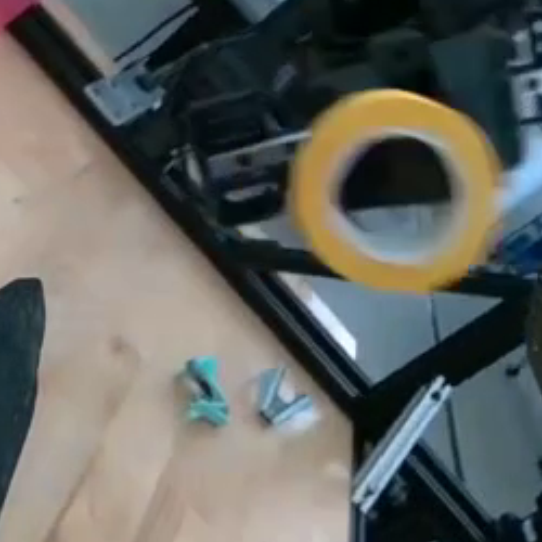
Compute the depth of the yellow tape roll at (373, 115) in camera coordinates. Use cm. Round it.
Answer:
21 cm.
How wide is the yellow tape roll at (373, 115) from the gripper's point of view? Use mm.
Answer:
60 mm.
